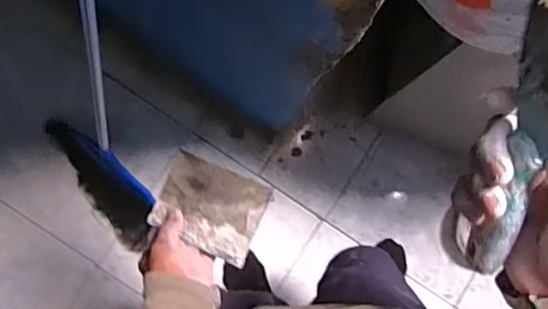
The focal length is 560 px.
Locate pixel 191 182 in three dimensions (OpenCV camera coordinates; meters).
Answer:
(-0.090, 0.031, 0.615)

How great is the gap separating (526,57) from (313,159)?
109.5cm

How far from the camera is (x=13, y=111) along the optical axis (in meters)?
1.422

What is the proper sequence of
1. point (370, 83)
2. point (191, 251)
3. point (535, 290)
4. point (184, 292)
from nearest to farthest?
point (535, 290) < point (184, 292) < point (191, 251) < point (370, 83)

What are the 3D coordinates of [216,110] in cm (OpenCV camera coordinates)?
(-14.3, -10.9, 139.7)

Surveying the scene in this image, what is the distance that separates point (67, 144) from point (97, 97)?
45.4cm

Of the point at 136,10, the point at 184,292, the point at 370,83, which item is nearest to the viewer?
the point at 184,292

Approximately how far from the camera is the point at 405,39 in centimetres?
132.3

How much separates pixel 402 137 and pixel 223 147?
0.457 m

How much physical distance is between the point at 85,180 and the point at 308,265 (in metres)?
0.589

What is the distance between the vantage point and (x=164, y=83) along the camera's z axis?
1.369 metres

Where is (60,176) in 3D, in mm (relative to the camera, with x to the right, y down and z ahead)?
(-528, 54, 1381)

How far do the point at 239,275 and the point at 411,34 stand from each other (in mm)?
710

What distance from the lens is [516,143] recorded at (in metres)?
0.345

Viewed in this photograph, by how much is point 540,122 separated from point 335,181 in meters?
1.112

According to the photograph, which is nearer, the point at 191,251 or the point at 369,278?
the point at 191,251

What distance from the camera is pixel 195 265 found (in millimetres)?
589

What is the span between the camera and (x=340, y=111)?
1424 mm

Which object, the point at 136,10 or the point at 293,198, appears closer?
the point at 136,10

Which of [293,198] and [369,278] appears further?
[293,198]

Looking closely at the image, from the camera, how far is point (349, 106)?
1421mm

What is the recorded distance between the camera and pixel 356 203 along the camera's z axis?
1.434 meters

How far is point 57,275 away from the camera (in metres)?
1.381
